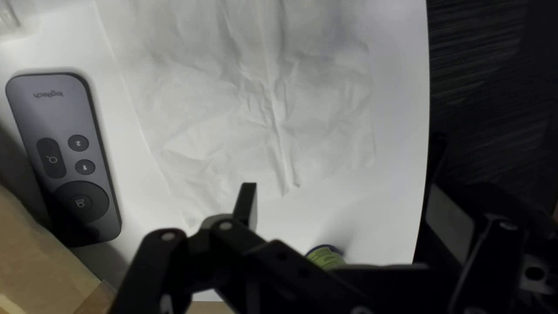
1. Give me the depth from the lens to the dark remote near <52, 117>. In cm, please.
22.1
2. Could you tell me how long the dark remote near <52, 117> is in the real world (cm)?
13.8
